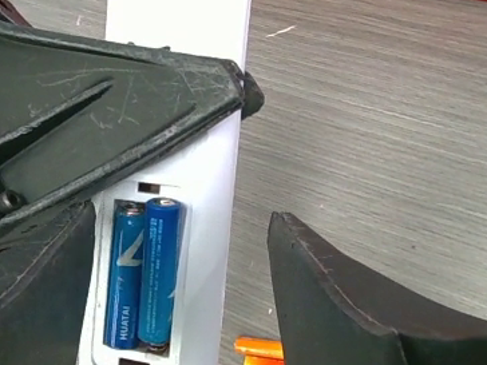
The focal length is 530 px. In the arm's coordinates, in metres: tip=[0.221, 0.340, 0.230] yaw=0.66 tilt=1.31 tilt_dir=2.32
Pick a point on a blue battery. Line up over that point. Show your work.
Blue battery: pixel (129, 218)
Spot straight below the gripper: (179, 221)
Gap right in the picture ≈ -0.014 m
Gap up in the picture ≈ 0.000 m
Picture right, in the arm's axes = (cos(yaw), sin(yaw)) = (cos(0.66), sin(0.66)) = (0.790, 0.613)
Picture up, in the arm's axes = (-sin(yaw), cos(yaw)) = (-0.613, 0.790)
Move = gap right × picture right + gap up × picture up = -0.014 × (0.790, 0.613) + 0.000 × (-0.613, 0.790) = (-0.011, -0.009) m
New position = tip + move = (0.221, 0.340) + (-0.011, -0.009) = (0.210, 0.331) m
Length of the move = √((-0.011)² + (-0.009)²) = 0.014 m
Lined up already (within 0.02 m)? 0.014 < 0.02, so yes
